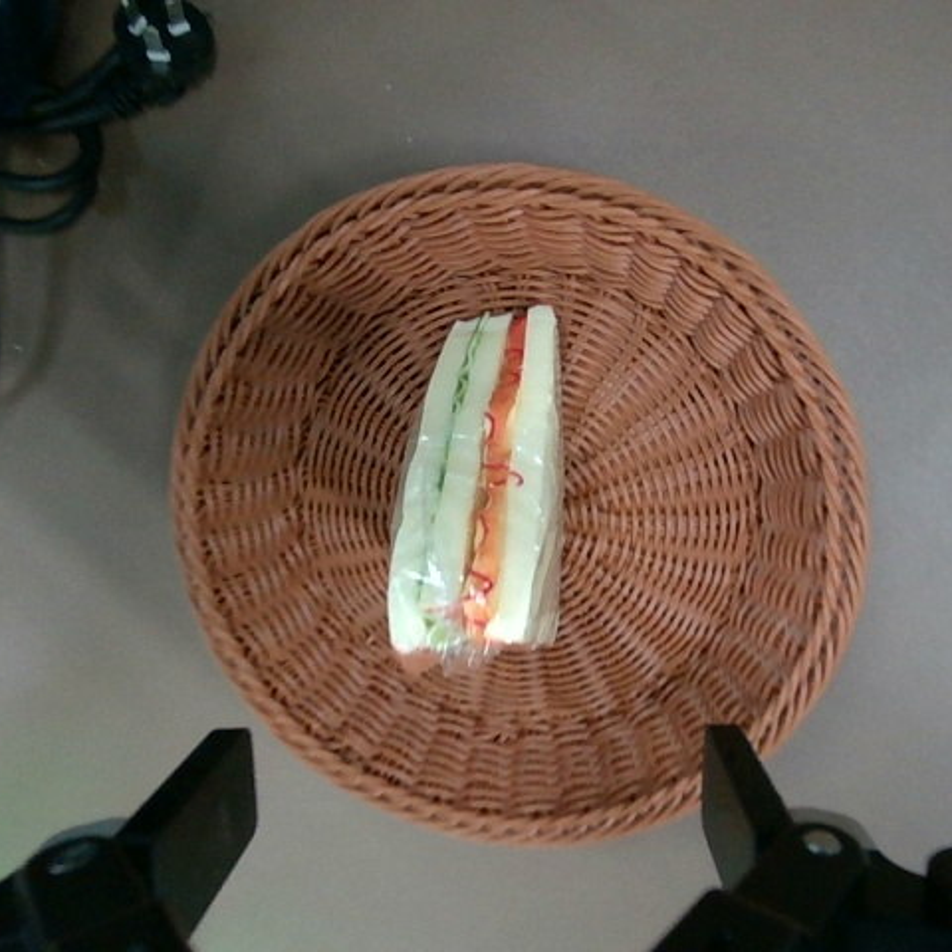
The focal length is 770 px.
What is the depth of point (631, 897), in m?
0.418
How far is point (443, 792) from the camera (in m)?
0.359
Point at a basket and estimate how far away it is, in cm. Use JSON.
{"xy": [732, 538], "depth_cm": 35.1}
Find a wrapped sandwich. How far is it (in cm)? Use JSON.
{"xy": [476, 490], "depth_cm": 27.4}
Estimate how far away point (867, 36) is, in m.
0.311
